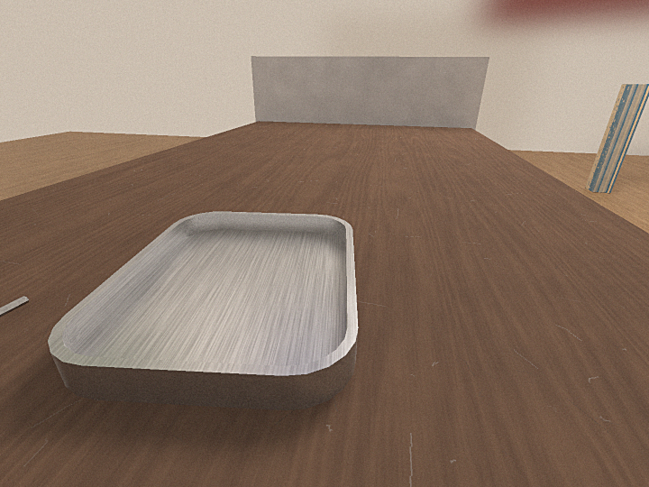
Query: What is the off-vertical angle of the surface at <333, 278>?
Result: 90 deg
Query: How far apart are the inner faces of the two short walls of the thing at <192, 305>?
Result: 0.19 m
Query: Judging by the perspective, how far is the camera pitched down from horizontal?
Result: 26 deg
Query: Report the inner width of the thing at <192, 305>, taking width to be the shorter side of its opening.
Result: 0.15 m
